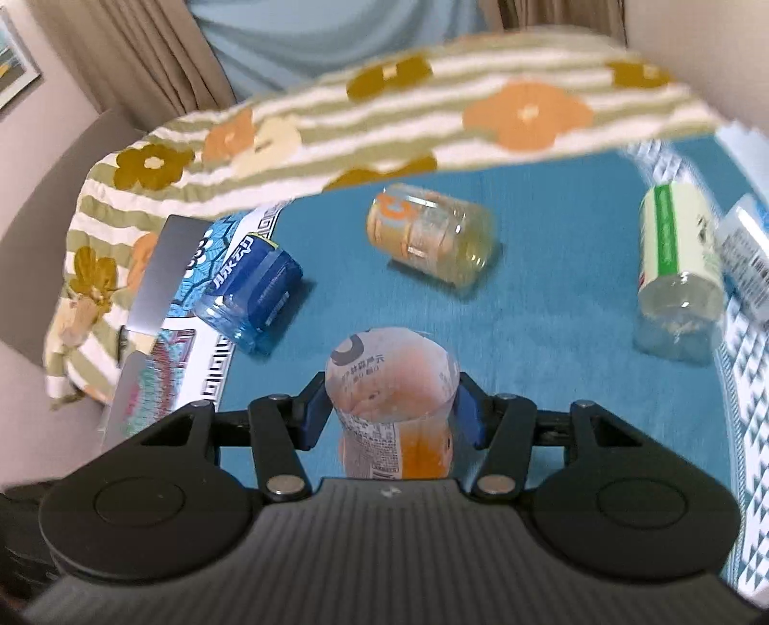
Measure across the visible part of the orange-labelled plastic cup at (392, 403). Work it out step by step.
Physical span ~ 4.2 cm
Endpoints: (332, 403), (453, 403)
Span in pixels = 453 - 332 = 121 px
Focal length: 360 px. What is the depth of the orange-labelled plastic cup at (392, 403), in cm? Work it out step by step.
Depth = focal length * physical span / span in pixels = 360 * 4.2 / 121 = 12.5 cm
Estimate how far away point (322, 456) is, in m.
0.228
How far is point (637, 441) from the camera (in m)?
0.063
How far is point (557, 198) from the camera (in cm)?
28.0
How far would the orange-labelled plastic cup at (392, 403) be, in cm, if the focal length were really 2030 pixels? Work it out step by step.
Depth = focal length * physical span / span in pixels = 2030 * 4.2 / 121 = 70.5 cm
